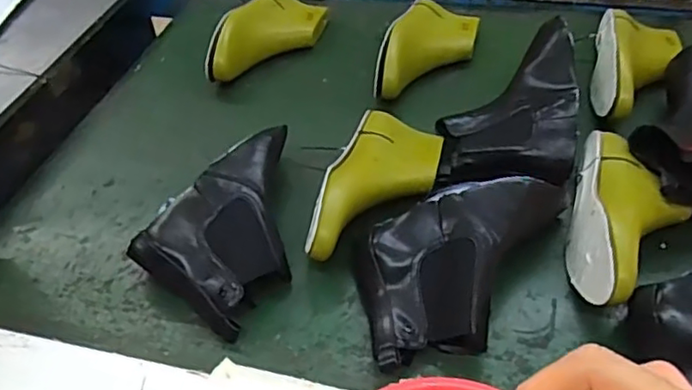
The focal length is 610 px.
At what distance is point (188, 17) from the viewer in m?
1.093

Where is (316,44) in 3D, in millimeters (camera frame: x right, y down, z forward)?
(-48, -242, 984)

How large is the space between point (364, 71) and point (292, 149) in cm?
20.4

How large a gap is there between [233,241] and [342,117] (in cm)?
29.2

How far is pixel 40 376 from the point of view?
0.531 metres

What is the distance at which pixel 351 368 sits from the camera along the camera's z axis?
562 mm

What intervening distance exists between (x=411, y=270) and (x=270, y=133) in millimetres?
244

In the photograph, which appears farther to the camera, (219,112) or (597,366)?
(219,112)

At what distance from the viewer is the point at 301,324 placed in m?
0.606

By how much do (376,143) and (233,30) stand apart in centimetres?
31.8

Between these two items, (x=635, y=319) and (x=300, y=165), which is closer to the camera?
(x=635, y=319)

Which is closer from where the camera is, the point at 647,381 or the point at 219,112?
the point at 647,381

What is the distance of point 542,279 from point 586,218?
0.076 metres

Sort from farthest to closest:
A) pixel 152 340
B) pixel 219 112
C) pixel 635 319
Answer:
pixel 219 112 > pixel 152 340 > pixel 635 319

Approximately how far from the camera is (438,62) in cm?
88.7

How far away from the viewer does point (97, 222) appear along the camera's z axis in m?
0.724

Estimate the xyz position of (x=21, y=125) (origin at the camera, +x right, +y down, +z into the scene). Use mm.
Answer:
(-647, -138, 1221)

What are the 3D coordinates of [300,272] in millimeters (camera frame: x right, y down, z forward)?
(-49, 82, 647)

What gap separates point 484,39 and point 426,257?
1.622 ft

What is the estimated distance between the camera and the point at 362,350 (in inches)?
22.72

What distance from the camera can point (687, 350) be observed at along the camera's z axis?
1.653 feet

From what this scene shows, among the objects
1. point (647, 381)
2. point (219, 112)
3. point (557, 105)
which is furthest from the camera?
point (219, 112)

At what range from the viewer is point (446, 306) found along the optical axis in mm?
557
